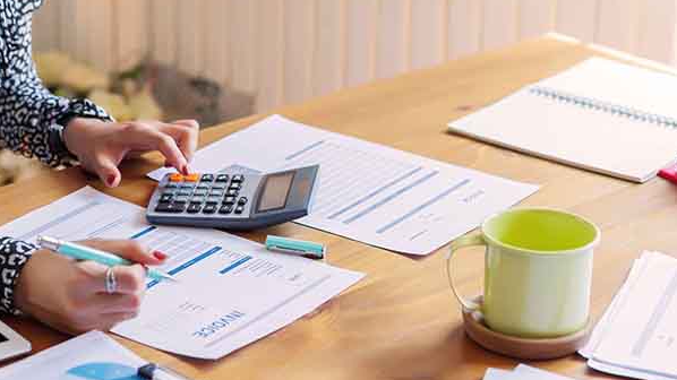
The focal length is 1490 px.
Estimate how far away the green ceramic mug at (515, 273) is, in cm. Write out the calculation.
Edges: (447, 270), (593, 270)
Real size ≈ 10.9 cm
Size in pixels = 593 - 447 = 146 px
Depth = focal length · real size / size in pixels = 1490 · 10.9 / 146 = 111.2 cm
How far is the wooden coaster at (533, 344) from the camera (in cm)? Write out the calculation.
Edges: (462, 324), (584, 343)
Real size ≈ 9.2 cm
Size in pixels = √((584 - 462)² + (343 - 324)²) = 123 px
Depth = focal length · real size / size in pixels = 1490 · 9.2 / 123 = 111.4 cm
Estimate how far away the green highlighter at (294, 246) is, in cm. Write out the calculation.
Edges: (264, 240), (325, 253)
Real size ≈ 5.4 cm
Size in pixels = √((325 - 264)² + (253 - 240)²) = 62 px
Depth = focal length · real size / size in pixels = 1490 · 5.4 / 62 = 129.8 cm
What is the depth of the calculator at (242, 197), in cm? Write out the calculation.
Edges: (147, 205), (313, 195)
Real size ≈ 15.3 cm
Size in pixels = √((313 - 147)² + (205 - 195)²) = 166 px
Depth = focal length · real size / size in pixels = 1490 · 15.3 / 166 = 137.3 cm
